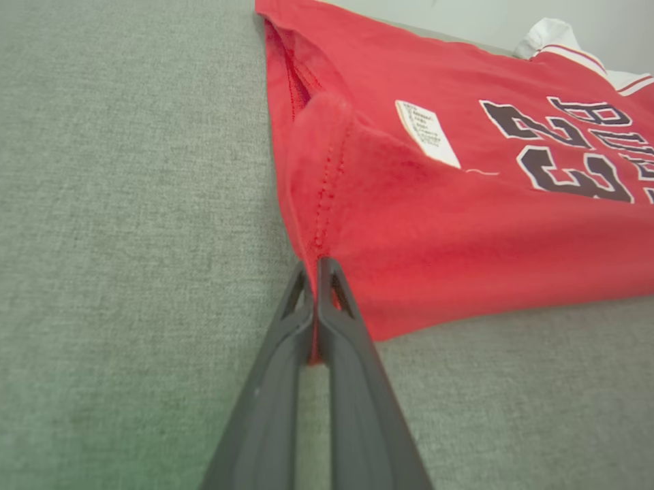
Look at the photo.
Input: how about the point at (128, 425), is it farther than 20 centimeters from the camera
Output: No
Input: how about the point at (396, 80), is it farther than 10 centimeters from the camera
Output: Yes
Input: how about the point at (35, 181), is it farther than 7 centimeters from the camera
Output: Yes
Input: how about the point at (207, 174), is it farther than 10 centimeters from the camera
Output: Yes
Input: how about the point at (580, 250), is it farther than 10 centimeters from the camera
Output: Yes
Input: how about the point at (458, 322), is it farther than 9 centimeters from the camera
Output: Yes
